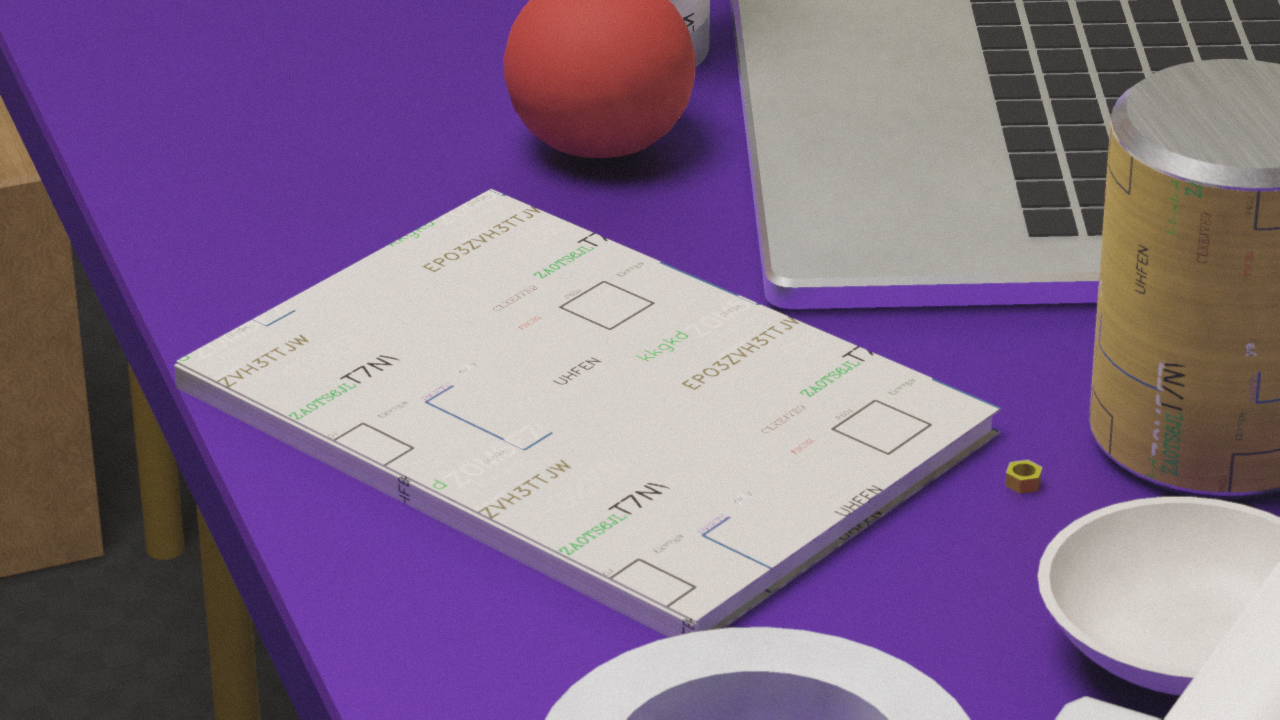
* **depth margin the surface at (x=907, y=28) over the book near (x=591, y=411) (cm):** 20.9
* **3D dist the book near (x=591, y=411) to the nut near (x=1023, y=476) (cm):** 13.0
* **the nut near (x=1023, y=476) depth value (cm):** 103.4
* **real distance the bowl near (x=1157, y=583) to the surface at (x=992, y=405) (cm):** 9.4
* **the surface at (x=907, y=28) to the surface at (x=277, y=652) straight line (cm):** 38.5
